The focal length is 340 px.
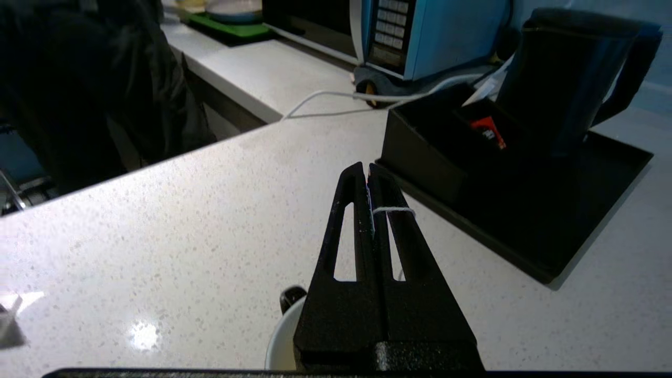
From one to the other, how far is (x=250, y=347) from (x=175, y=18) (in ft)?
3.555

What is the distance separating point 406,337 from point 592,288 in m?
0.366

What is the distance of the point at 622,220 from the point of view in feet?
1.358

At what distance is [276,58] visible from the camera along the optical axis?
78.5 cm

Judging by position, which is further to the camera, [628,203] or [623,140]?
[623,140]

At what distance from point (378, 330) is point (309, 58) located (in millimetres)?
804

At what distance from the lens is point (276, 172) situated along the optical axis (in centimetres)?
45.0

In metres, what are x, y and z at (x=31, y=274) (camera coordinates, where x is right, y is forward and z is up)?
(-0.283, 0.313, -0.074)

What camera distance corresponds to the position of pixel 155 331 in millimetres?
278

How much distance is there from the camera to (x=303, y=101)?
56.0cm

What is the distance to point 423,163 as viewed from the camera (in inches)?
15.46

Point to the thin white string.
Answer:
[395, 209]

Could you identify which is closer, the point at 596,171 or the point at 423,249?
the point at 423,249

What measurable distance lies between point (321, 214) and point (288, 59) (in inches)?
20.72

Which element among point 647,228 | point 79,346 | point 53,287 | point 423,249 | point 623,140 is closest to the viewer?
point 423,249

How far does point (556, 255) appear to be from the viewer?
1.170 feet

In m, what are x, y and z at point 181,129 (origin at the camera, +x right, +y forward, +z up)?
(-0.362, 0.791, 0.151)

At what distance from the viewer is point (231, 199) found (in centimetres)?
40.7
